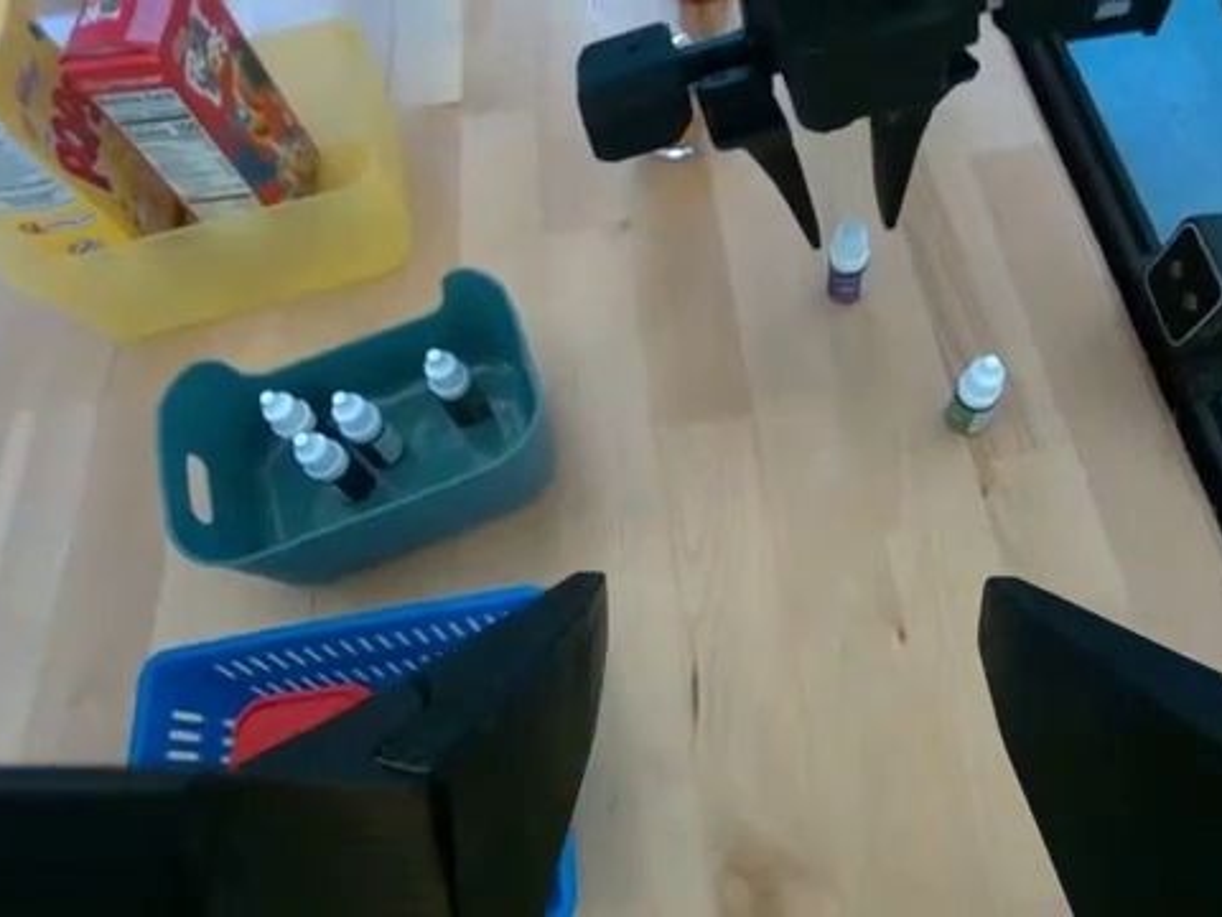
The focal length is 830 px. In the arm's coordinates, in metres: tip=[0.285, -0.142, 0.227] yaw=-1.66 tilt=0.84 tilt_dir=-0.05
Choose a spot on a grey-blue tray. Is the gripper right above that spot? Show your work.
Grey-blue tray: at (227, 472)
Where the gripper would land: (771, 804)
Offset right in the picture ≈ -0.239 m
Offset up in the picture ≈ 0.135 m
Picture right, in the arm's axes = (cos(yaw), sin(yaw)) = (cos(-1.66), sin(-1.66)) = (-0.089, -0.996)
Picture up, in the arm's axes = (-sin(yaw), cos(yaw)) = (0.996, -0.089)
Move = offset right × picture right + offset up × picture up = -0.239 × (-0.089, -0.996) + 0.135 × (0.996, -0.089) = (0.156, 0.226) m
Goal = tip + move = (0.285, -0.142) + (0.156, 0.226) = (0.441, 0.084) m
Length of the move = √(0.156² + 0.226²) = 0.275 m
Lined up (within 0.02 m)? 0.275 ≥ 0.02, so no
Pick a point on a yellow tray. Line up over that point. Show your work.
Yellow tray: at (365, 189)
Where the gripper would land: (771, 804)
Offset right in the picture ≈ -0.185 m
Offset up in the picture ≈ 0.265 m
Picture right, in the arm's axes = (cos(yaw), sin(yaw)) = (cos(-1.66), sin(-1.66)) = (-0.089, -0.996)
Picture up, in the arm's axes = (-sin(yaw), cos(yaw)) = (0.996, -0.089)
Move = offset right × picture right + offset up × picture up = -0.185 × (-0.089, -0.996) + 0.265 × (0.996, -0.089) = (0.280, 0.161) m
Goal = tip + move = (0.285, -0.142) + (0.280, 0.161) = (0.565, 0.019) m
Length of the move = √(0.280² + 0.161²) = 0.323 m
Lined up before moving (within 0.02 m)? 0.323 ≥ 0.02, so no
